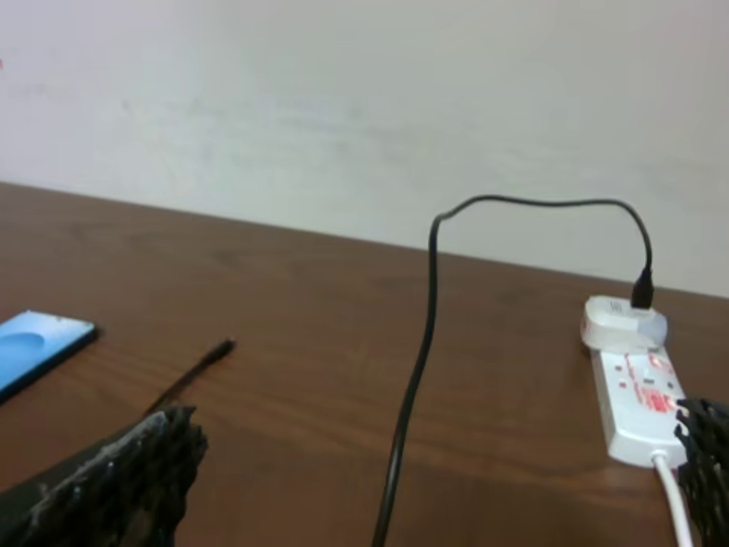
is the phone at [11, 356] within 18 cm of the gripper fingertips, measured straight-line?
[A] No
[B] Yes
[A] No
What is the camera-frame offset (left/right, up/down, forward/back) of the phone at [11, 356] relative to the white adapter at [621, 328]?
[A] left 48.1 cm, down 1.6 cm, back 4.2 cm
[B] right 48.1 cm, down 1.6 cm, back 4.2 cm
[A] left 48.1 cm, down 1.6 cm, back 4.2 cm
